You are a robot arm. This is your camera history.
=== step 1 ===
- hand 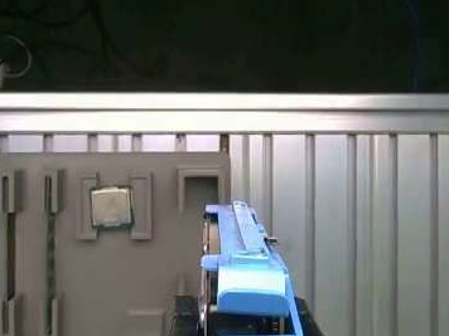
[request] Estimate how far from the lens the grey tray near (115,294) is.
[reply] 44.9cm.
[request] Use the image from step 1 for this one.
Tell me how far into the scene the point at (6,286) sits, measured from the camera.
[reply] 43.0cm.
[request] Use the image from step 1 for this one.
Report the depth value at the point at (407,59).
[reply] 131.9cm.
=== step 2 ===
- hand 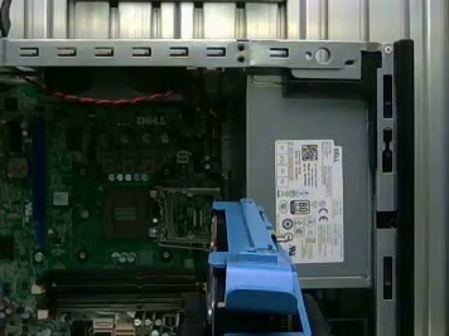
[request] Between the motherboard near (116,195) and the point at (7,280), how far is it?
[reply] 12.2cm.
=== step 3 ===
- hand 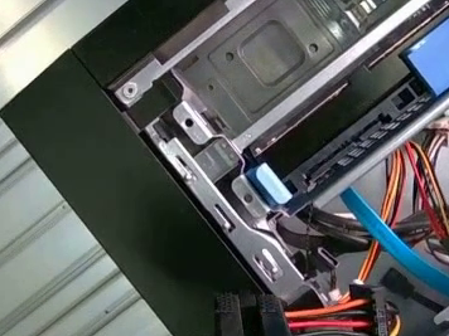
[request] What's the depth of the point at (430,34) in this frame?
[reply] 18.1cm.
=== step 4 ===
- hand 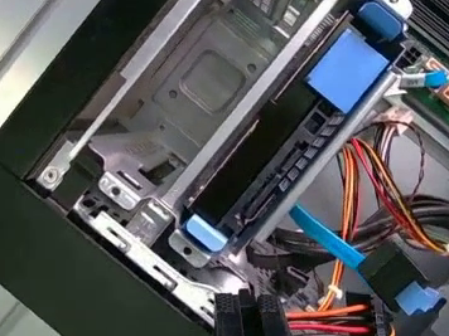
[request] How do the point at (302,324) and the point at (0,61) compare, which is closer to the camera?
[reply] The point at (302,324).
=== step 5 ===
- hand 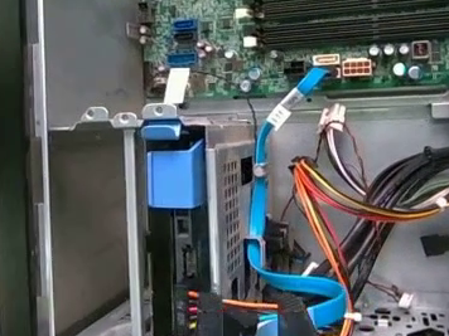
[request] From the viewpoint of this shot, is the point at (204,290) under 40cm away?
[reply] Yes.
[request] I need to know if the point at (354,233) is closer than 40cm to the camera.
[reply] Yes.
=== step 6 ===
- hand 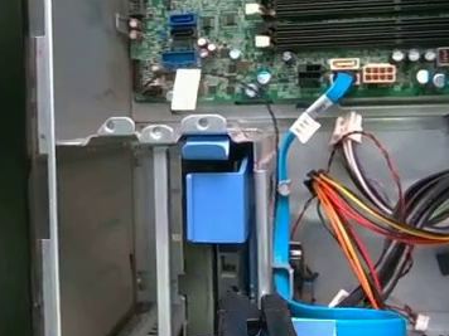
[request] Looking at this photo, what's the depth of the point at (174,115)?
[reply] 34.2cm.
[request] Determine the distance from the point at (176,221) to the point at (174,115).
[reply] 15.5cm.
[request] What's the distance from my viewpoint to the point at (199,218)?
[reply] 18.9cm.
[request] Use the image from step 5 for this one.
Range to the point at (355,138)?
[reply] 34.9cm.
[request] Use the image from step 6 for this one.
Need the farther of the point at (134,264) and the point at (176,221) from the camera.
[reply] The point at (134,264).
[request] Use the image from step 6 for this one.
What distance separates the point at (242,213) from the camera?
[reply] 18.8cm.
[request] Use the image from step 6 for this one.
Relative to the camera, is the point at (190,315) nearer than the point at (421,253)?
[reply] Yes.
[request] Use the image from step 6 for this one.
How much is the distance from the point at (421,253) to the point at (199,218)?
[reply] 20.0cm.
